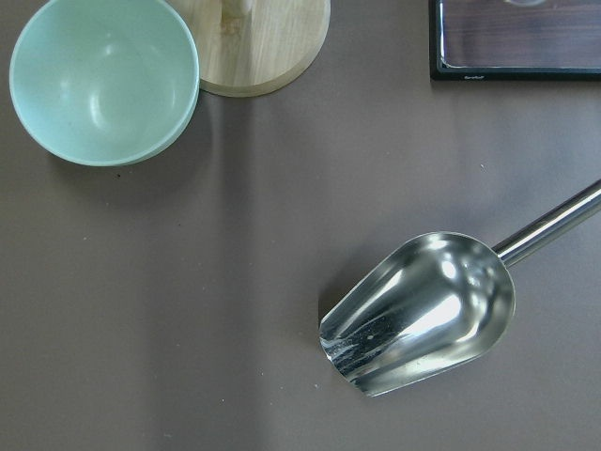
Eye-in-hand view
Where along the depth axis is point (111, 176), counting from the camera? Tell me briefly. The camera is 14.1 in from point (111, 176).
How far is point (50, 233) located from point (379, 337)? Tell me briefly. Roughly 10.9 in.
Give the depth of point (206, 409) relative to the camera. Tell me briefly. 13.6 in from the camera.
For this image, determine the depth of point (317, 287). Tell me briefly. Around 13.9 in.
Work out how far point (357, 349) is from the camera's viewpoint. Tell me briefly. The camera is 13.1 in from point (357, 349).
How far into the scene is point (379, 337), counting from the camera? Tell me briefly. It's roughly 12.9 in from the lens.
